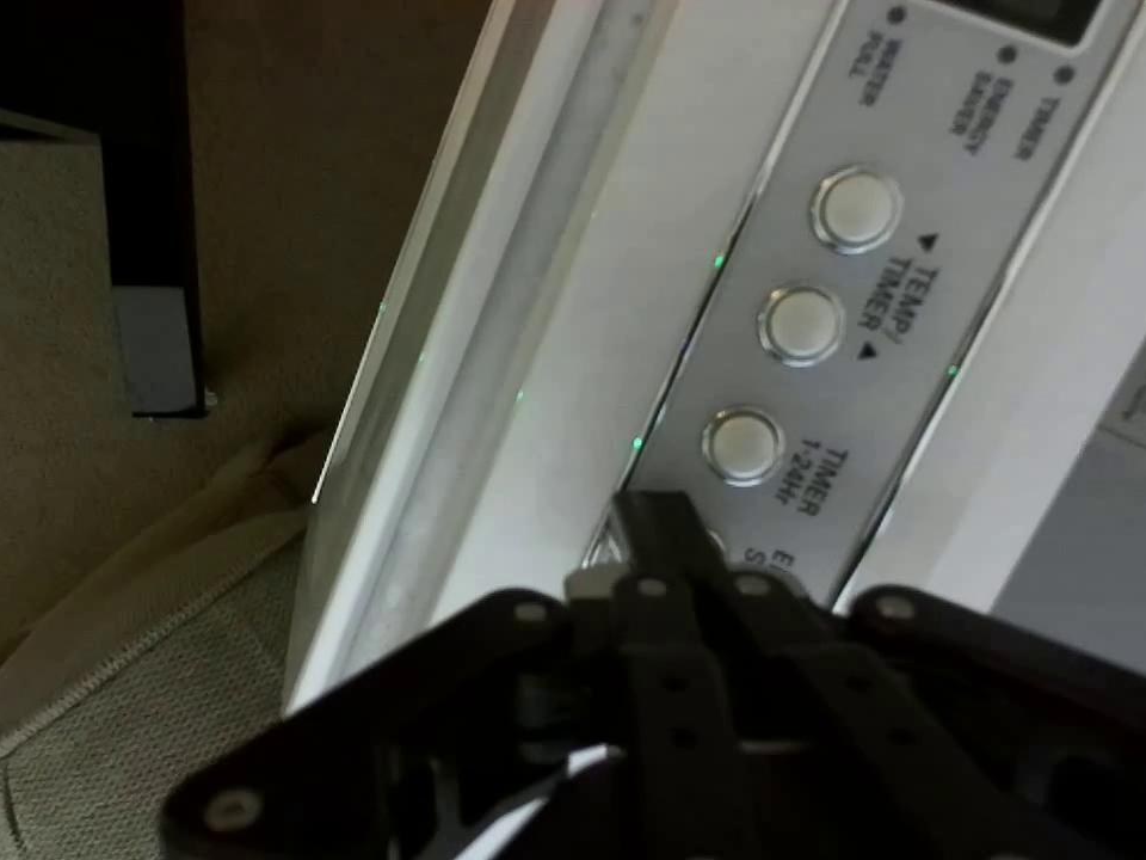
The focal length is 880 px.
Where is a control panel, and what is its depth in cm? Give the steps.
Location: (836, 395)
Edge pixels: (751, 194), (988, 306)
Size in pixels = √((988 - 751)² + (306 - 194)²) = 262 px
True size ≈ 4.7 cm
Depth = focal length · true size / size in pixels = 880 · 4.7 / 262 = 15.8 cm
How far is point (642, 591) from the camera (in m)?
0.126
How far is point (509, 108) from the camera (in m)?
0.188
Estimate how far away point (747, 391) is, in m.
0.170
